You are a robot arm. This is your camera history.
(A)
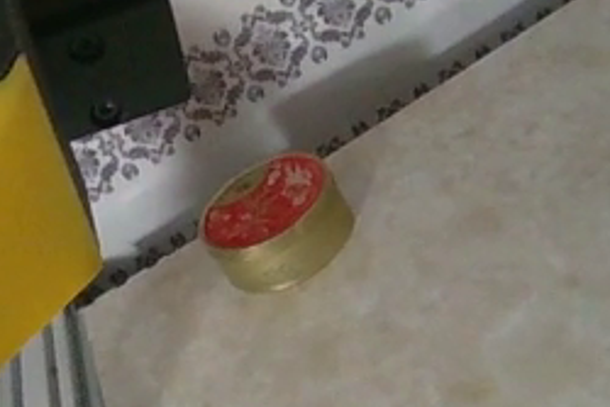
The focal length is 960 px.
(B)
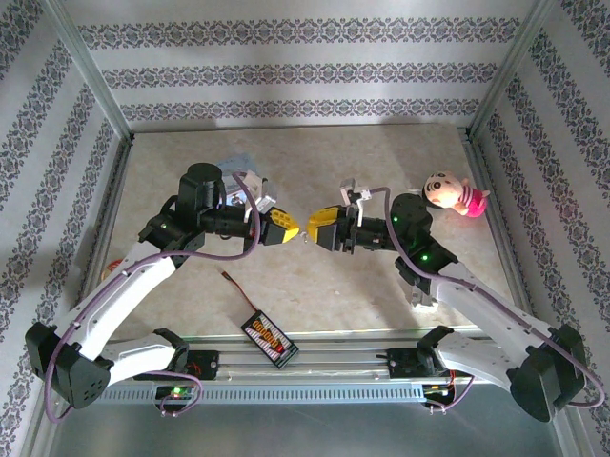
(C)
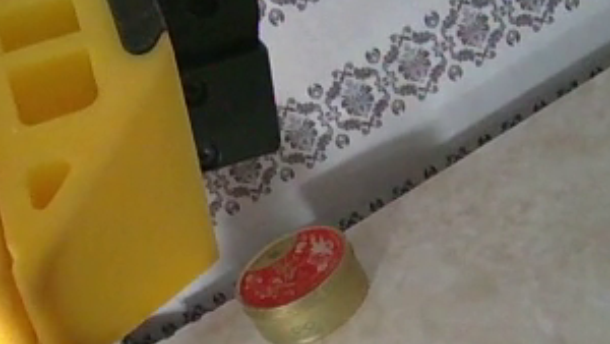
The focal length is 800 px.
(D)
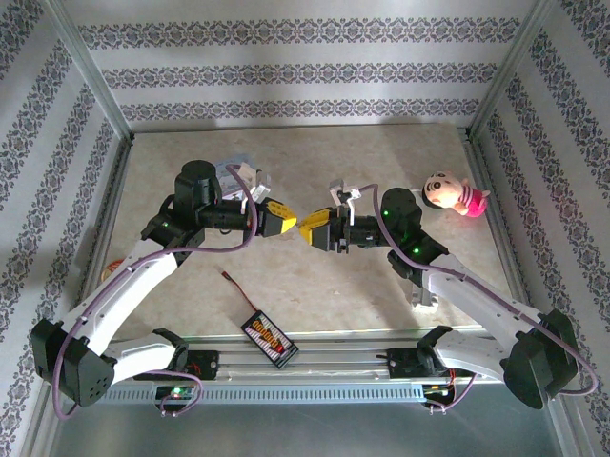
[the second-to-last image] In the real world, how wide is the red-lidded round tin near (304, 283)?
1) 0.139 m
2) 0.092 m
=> 2
